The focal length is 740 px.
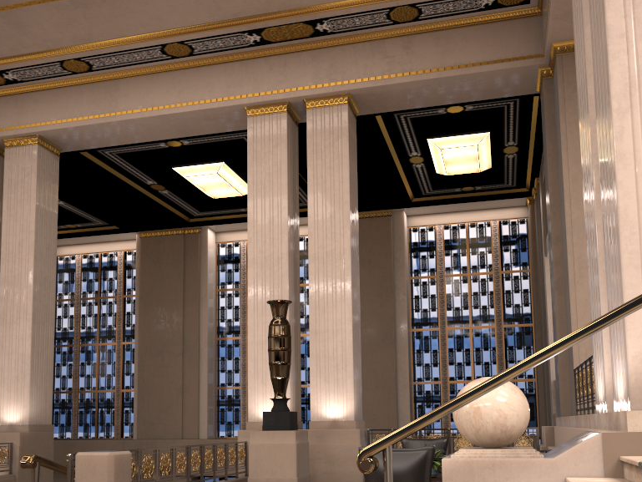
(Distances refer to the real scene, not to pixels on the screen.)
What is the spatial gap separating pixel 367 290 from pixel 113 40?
874cm

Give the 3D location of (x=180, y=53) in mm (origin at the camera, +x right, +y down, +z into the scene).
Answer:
(-2360, -3107, 12785)

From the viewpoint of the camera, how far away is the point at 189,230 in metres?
20.0

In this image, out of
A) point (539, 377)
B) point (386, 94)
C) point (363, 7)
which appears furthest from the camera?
point (539, 377)

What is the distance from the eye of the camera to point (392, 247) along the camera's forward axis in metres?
18.6

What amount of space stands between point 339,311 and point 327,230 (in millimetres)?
1331

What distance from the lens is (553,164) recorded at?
11.3 metres

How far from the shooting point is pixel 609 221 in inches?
196

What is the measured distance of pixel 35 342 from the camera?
12889 millimetres

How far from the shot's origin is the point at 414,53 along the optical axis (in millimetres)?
12071

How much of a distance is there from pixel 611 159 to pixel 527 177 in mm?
12537

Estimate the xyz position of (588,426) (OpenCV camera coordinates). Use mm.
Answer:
(2332, 1612, 6332)

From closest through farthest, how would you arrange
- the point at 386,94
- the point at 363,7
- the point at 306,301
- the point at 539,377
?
the point at 363,7 < the point at 386,94 < the point at 539,377 < the point at 306,301

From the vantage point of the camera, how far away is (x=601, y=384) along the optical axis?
18.4ft

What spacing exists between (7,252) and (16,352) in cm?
186

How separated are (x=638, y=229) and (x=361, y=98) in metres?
8.37

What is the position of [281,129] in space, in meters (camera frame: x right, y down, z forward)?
(-0.66, -1.83, 12.52)

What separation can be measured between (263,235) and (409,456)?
261 inches

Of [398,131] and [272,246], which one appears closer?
[272,246]

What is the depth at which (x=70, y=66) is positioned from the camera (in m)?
13.1

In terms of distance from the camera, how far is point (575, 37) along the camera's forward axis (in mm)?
6636

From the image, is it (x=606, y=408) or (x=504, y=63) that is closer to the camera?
(x=606, y=408)
